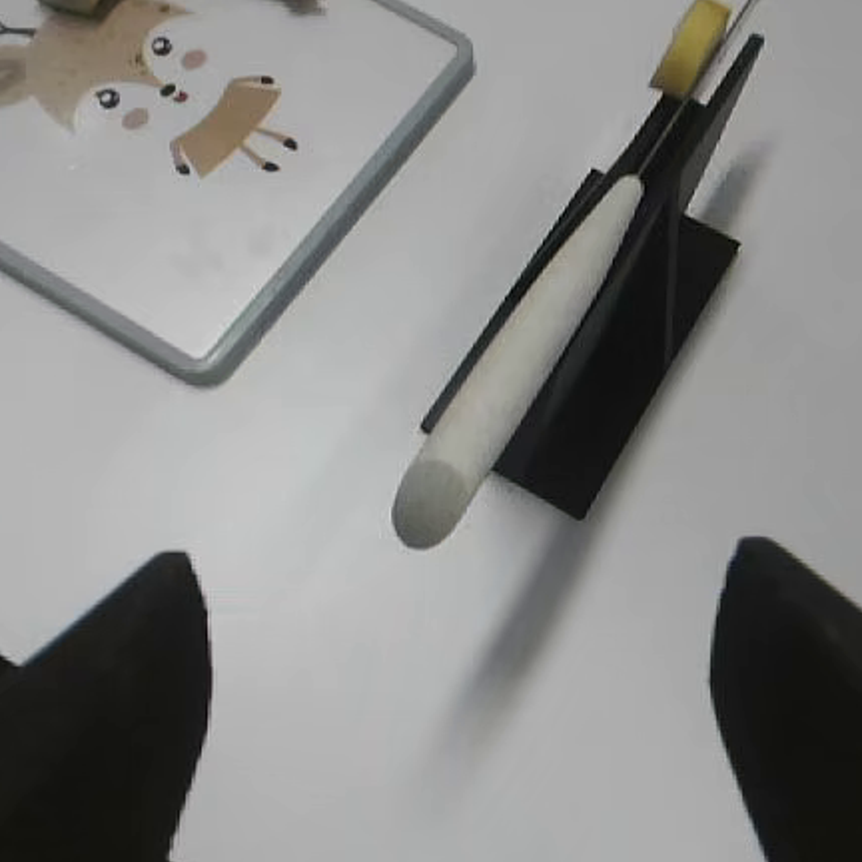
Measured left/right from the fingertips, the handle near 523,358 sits 0.018 meters to the right.
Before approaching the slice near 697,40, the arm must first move 0.079 meters to the right and 0.053 meters up.
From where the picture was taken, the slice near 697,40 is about 0.319 meters away.
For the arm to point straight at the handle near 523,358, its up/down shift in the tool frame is 0.022 meters down.
